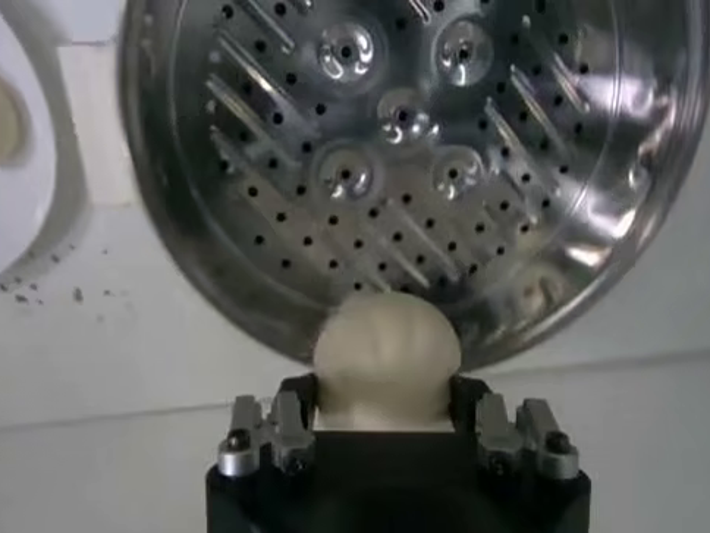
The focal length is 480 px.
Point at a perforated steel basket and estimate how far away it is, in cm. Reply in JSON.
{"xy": [436, 149], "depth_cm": 31.4}
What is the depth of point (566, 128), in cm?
31.6
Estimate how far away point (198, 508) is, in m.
0.414
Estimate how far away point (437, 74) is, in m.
0.297
